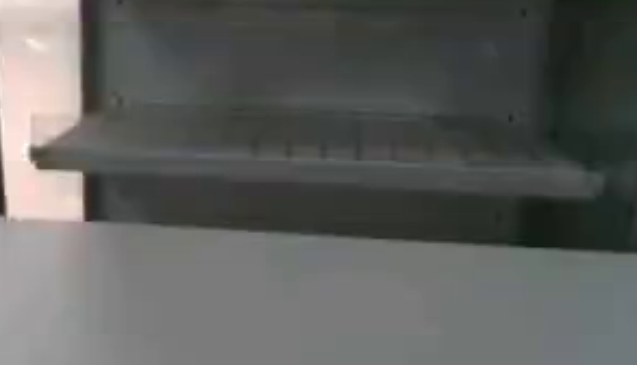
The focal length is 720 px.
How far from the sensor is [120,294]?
473mm

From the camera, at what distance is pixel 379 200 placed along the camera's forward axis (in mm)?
1513

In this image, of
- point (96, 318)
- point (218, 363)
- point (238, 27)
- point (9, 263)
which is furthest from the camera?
point (238, 27)

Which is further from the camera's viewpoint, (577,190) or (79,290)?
(577,190)

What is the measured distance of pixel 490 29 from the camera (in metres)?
1.454

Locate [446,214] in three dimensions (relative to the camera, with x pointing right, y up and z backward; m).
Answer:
(0.258, -0.068, -1.517)

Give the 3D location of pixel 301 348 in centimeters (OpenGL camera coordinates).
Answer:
(-1.1, -9.7, -41.5)

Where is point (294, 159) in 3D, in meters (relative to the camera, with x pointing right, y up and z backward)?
(-0.041, 0.033, -1.147)

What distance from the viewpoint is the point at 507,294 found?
0.519 m

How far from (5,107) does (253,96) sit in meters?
0.670

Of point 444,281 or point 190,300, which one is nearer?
point 190,300

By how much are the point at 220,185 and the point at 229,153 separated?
365 mm

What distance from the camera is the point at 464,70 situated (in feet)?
4.831

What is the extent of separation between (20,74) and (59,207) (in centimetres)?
33.7

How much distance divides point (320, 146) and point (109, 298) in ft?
2.575

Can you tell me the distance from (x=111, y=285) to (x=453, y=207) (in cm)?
110.7

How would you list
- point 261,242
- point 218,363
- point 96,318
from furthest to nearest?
point 261,242
point 96,318
point 218,363

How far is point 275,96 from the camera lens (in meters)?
1.495

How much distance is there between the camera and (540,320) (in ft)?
1.566

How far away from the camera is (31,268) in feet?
1.662

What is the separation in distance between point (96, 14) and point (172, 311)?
1.149m

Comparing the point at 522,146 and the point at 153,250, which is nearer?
the point at 153,250

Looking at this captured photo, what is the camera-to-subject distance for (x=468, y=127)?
4.672ft
